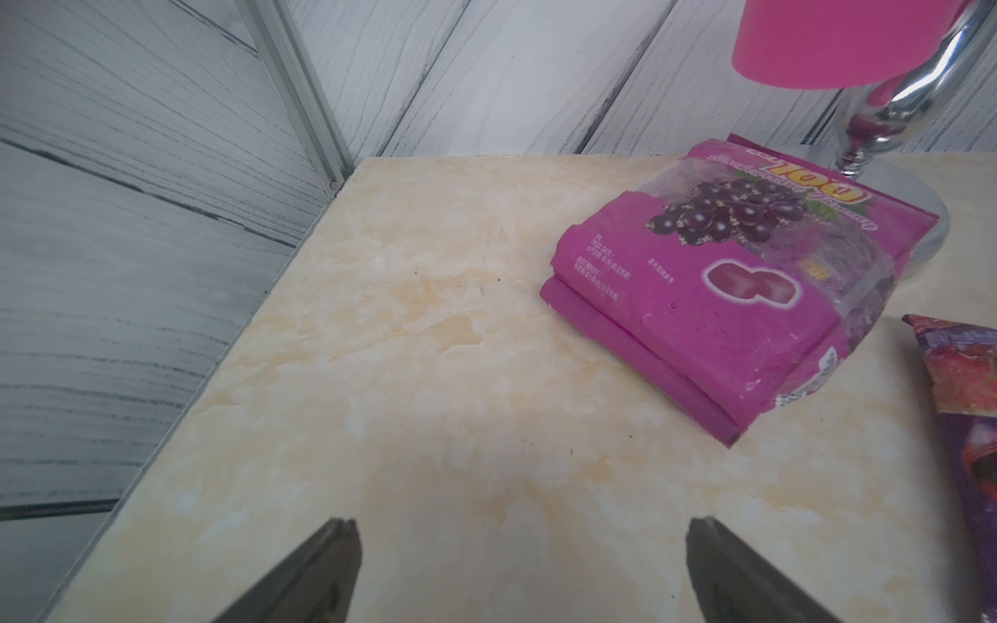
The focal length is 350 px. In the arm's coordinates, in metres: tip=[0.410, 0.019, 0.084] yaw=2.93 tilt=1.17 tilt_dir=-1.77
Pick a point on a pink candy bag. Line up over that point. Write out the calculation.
Pink candy bag: at (728, 301)
Spot straight below the gripper: (513, 560)
Error right in the image ~ 0.099 m
Error up in the image ~ 0.084 m
Image right, in the arm's axes = (cos(yaw), sin(yaw)) = (cos(2.93), sin(2.93)) = (-0.978, 0.210)
Image up, in the arm's axes = (-sin(yaw), cos(yaw)) = (-0.210, -0.978)
Move = error right * image right + error up * image up = 0.099 * (-0.978, 0.210) + 0.084 * (-0.210, -0.978) = (-0.114, -0.061) m
Goal = tip + move = (0.410, 0.019) + (-0.114, -0.061) = (0.296, -0.042) m
Distance to move = sqrt((-0.114)**2 + (-0.061)**2) = 0.129 m
Lined up before moving (within 0.02 m)? 0.129 >= 0.02, so no
